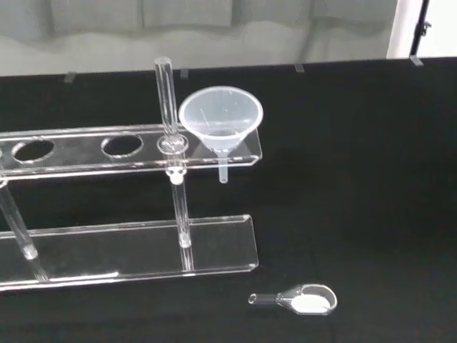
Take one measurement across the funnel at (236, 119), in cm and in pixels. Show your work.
Real size ≈ 7.9 cm
Edges: (202, 143), (260, 103)
Size in pixels = √((260 − 202)² + (143 − 103)²) = 70 px
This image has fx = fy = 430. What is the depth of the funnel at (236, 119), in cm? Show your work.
Depth = focal length × real size / size in pixels = 430 × 7.9 / 70 = 48.5 cm
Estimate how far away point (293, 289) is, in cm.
55.7
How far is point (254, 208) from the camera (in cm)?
67.2
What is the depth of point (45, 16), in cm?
107.5
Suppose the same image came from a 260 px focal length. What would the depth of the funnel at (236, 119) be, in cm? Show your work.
Depth = focal length × real size / size in pixels = 260 × 7.9 / 70 = 29.3 cm
